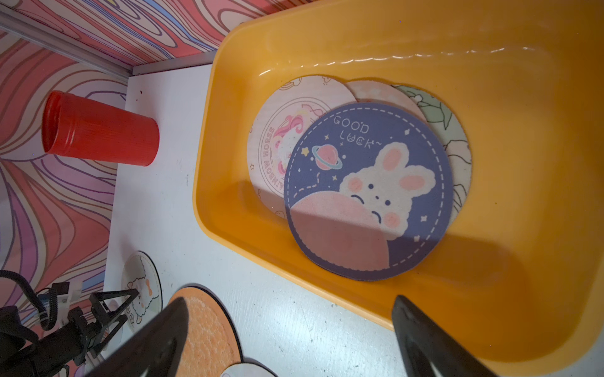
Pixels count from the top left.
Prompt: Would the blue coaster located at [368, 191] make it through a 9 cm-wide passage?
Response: no

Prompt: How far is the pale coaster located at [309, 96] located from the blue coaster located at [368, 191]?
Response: 14.2 cm

